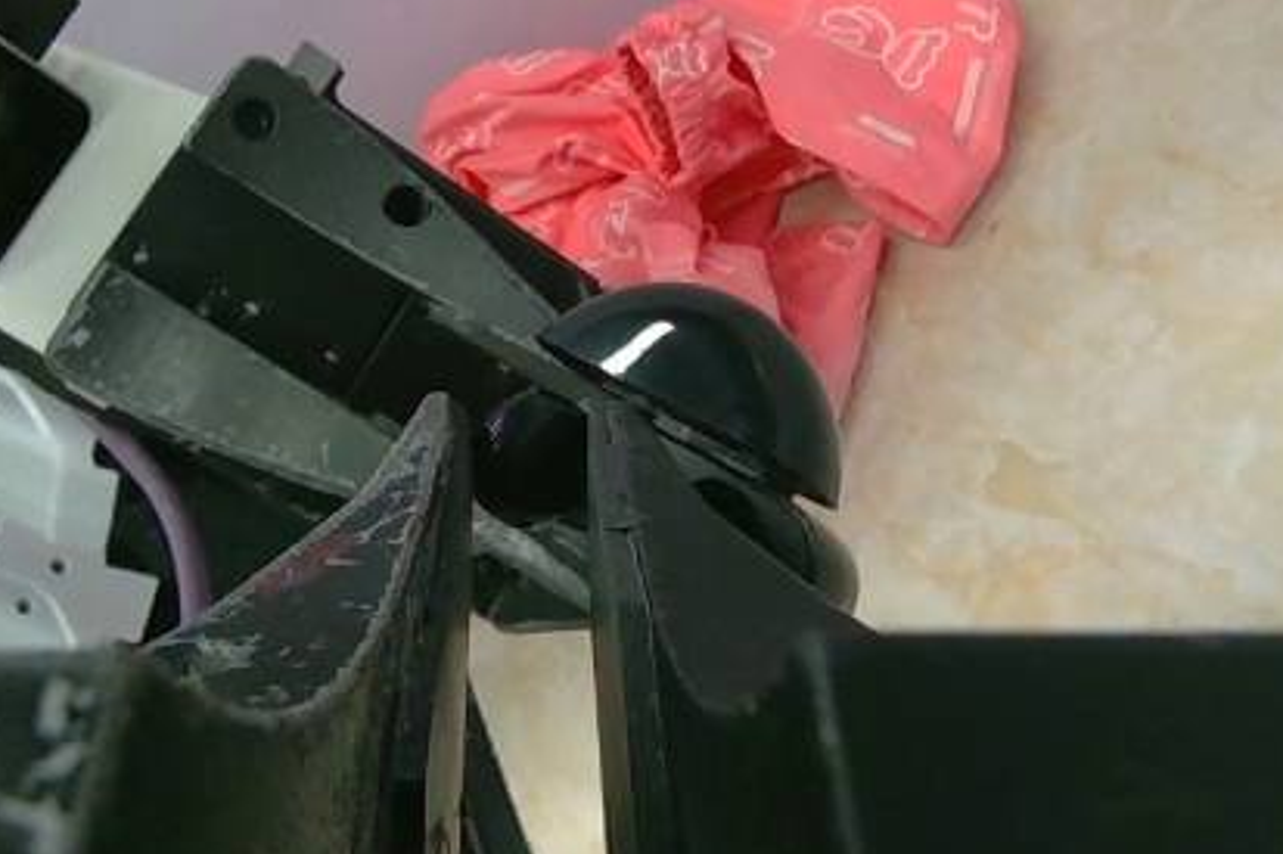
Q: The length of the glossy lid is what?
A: 3.5 centimeters.
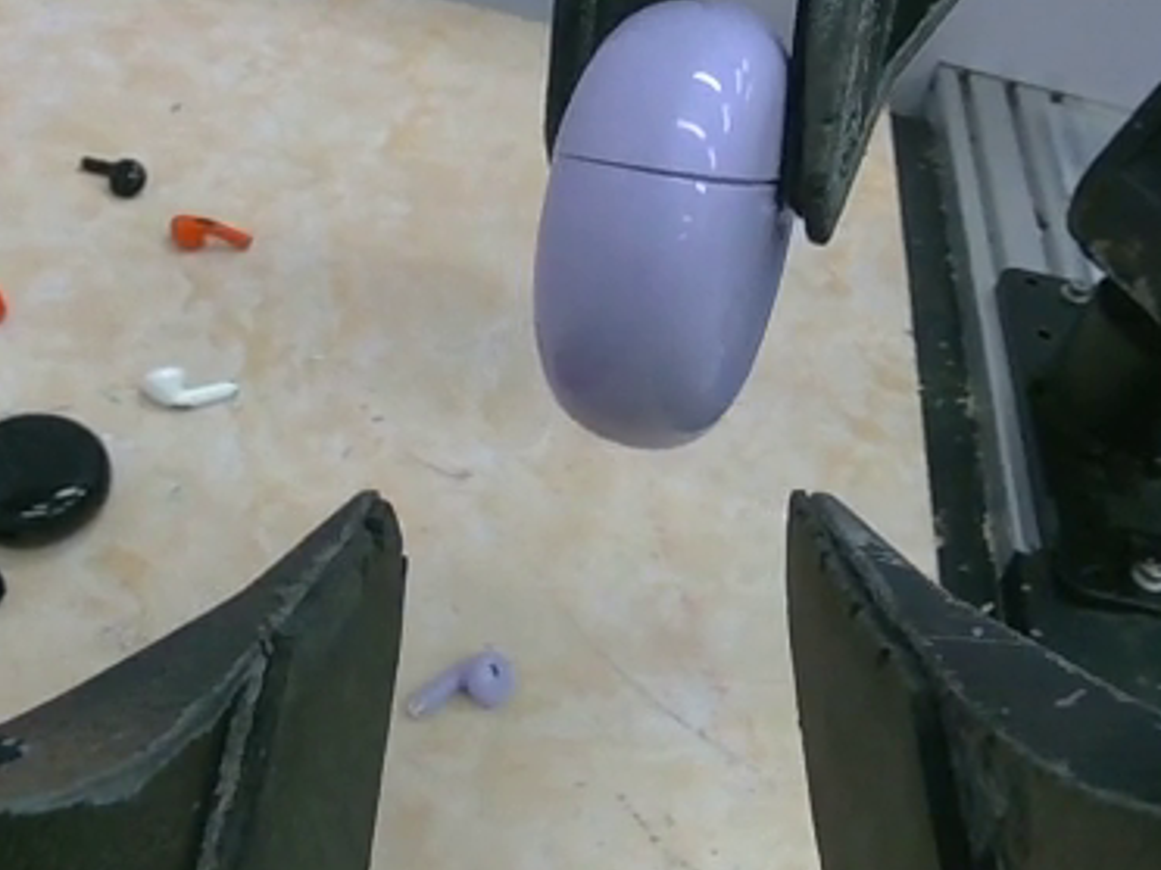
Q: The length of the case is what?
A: 4.6 centimeters.
